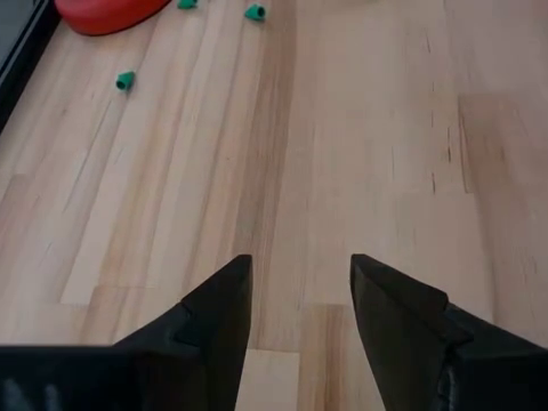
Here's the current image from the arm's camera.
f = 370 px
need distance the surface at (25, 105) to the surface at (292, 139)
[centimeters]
27

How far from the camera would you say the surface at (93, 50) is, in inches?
14

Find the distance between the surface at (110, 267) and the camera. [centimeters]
24

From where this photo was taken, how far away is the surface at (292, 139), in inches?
10

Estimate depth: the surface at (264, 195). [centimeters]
24

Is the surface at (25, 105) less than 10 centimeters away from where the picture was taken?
no

